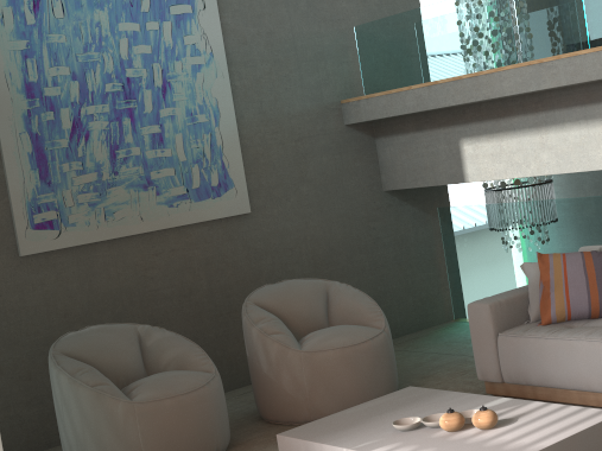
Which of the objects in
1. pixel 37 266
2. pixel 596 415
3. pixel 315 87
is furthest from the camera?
pixel 315 87

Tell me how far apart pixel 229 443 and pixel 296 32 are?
334cm

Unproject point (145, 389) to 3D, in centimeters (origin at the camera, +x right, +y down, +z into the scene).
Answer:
(-83, 88, 575)

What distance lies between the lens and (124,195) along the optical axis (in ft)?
23.5

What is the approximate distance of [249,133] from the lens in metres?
7.79

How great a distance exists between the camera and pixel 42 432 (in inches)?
268

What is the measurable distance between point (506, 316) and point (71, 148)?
300cm

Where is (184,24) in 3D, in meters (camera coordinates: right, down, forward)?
(-0.81, -1.42, 7.47)

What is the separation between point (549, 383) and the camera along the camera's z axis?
576 cm

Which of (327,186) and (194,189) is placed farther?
(327,186)

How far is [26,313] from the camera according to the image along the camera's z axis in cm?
678

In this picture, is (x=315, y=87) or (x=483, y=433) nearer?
(x=483, y=433)

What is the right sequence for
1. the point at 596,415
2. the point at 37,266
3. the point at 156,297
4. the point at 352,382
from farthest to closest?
1. the point at 156,297
2. the point at 37,266
3. the point at 352,382
4. the point at 596,415

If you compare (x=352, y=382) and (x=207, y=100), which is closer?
(x=352, y=382)

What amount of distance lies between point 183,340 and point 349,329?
1003 mm

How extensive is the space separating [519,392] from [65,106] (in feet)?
11.2

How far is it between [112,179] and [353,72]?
2.28m

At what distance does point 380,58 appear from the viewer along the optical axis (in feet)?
26.7

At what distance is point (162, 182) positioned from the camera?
7.32 meters

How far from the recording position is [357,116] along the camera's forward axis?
8155 mm

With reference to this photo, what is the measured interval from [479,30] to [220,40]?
6.12 ft

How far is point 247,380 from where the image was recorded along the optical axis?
770 cm

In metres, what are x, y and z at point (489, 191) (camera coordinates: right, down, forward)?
(1.60, -0.29, 8.80)
